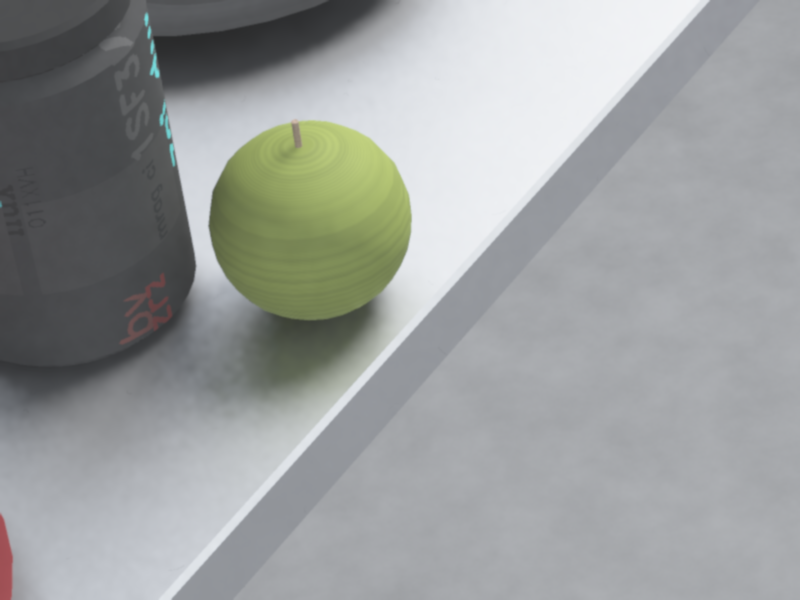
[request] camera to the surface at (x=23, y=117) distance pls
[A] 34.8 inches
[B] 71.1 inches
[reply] A
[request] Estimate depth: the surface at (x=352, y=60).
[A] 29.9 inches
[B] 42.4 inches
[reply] B
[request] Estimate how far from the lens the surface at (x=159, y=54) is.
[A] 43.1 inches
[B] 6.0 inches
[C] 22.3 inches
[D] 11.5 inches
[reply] A
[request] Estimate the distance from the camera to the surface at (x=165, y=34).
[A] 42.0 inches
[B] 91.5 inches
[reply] A
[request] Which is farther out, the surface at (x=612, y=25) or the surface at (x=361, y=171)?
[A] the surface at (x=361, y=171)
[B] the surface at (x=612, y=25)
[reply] B
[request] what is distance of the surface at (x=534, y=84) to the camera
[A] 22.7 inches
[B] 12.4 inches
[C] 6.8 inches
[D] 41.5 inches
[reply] D
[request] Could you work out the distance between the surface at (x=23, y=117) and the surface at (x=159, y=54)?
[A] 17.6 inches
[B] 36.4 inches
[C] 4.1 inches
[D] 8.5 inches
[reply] D
